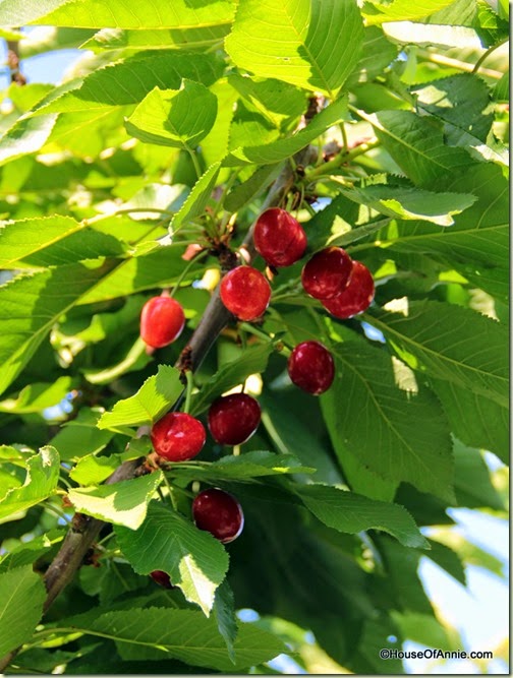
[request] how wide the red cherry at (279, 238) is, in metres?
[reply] ~0.020 metres.
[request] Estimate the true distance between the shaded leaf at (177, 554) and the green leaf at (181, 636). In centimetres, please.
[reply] ~7.5 centimetres.
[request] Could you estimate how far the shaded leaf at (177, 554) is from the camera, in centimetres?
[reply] ~50.2 centimetres.
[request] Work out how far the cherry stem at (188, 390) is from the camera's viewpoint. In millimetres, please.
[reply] ~569 millimetres.
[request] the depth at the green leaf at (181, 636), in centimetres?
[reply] ~56.5 centimetres.
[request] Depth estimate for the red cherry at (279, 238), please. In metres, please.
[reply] ~0.580 metres.
